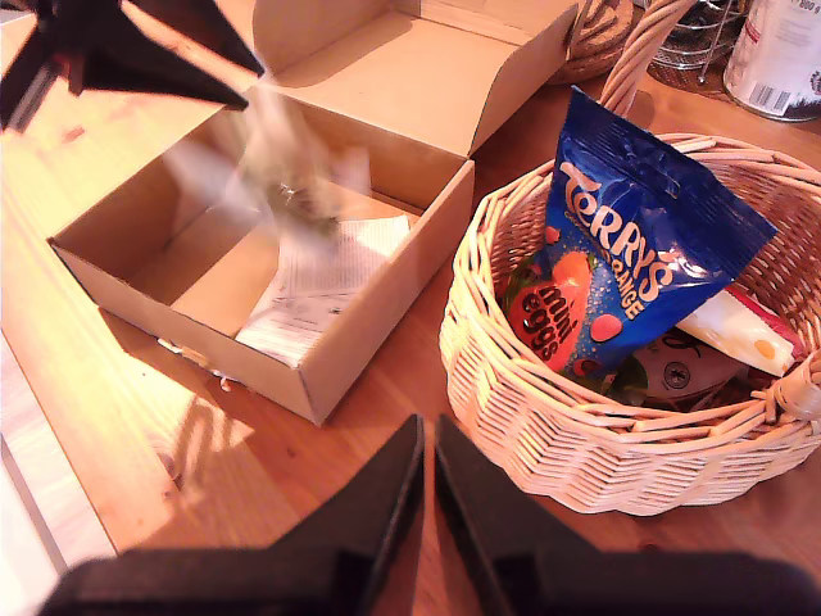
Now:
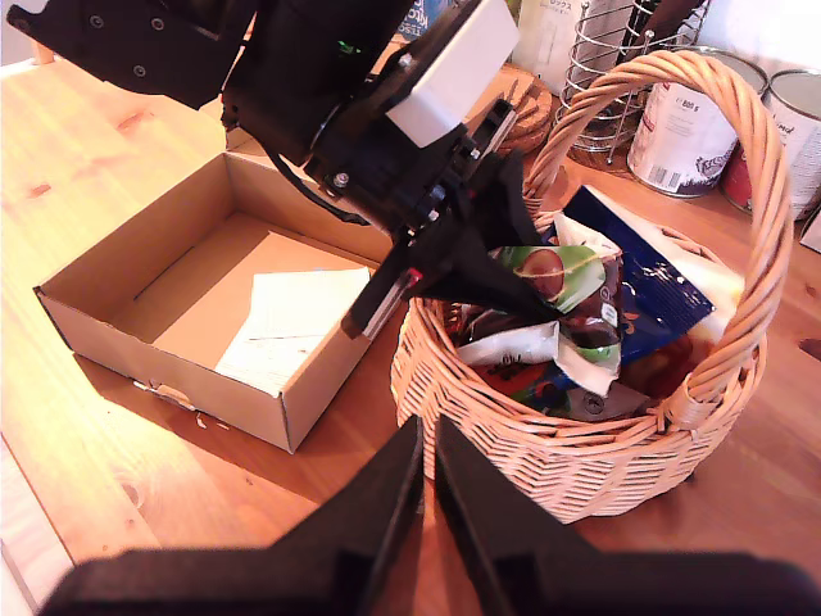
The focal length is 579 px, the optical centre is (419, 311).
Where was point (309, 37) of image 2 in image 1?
moved
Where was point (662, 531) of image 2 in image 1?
[762, 521]
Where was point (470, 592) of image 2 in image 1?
on the gripper
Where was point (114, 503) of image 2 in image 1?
[150, 474]
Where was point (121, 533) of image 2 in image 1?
[156, 506]
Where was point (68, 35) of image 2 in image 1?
moved
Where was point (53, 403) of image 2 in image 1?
[87, 364]
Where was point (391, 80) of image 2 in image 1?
out of view
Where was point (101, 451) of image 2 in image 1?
[136, 416]
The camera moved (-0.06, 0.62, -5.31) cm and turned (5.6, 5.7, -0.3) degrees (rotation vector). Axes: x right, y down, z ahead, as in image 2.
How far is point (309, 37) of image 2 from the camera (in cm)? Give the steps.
Same point in image 1: it moved, so can't triangulate
Depth by eye ≈ 24.1 cm
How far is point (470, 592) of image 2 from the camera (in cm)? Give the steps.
Same point in image 1: it moves with the camera, so can't triangulate
Depth by eye ≈ 8.8 cm
